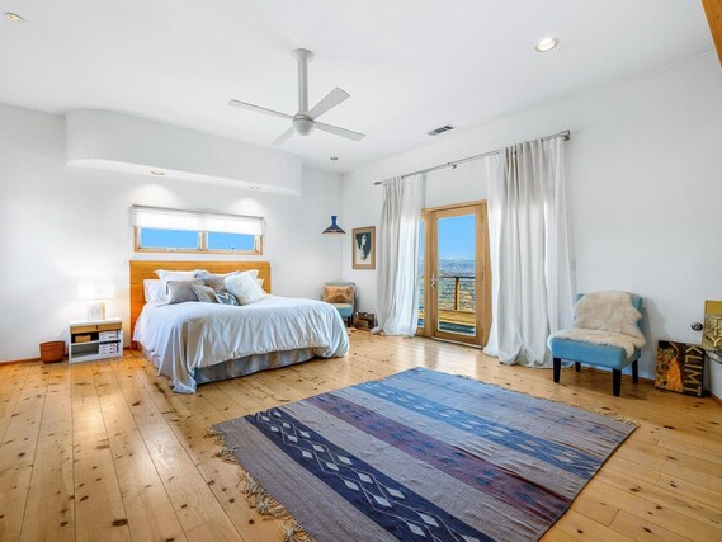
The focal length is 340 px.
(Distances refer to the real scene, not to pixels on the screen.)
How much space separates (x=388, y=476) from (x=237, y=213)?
491 cm

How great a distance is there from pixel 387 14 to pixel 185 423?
344cm

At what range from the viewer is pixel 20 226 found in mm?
4096

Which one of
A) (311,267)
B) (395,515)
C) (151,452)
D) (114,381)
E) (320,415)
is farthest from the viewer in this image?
(311,267)

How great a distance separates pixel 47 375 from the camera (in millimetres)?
3687

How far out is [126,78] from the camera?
3.44m

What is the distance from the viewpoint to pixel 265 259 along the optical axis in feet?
19.9

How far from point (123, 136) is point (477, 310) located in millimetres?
5151

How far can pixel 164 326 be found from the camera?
3.56 m

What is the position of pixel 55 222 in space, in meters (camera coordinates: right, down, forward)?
(-3.87, -0.61, 4.30)

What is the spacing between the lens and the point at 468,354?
452cm

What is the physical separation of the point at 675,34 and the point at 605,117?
33.9 inches

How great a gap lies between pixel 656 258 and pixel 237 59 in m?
4.41

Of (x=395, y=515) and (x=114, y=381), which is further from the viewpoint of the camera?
(x=114, y=381)

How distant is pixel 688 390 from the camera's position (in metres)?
3.05

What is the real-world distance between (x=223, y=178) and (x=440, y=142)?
3317mm

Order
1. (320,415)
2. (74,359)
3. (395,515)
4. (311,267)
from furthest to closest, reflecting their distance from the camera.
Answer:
(311,267) → (74,359) → (320,415) → (395,515)

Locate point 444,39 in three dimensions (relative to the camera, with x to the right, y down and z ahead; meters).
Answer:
(0.70, -1.94, 2.87)

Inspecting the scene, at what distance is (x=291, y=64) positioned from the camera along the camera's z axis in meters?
3.21

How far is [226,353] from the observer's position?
3.44 m

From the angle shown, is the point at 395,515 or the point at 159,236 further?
the point at 159,236

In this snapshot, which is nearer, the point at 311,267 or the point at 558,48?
the point at 558,48

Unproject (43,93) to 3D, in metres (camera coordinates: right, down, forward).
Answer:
(-3.51, -1.96, 3.75)
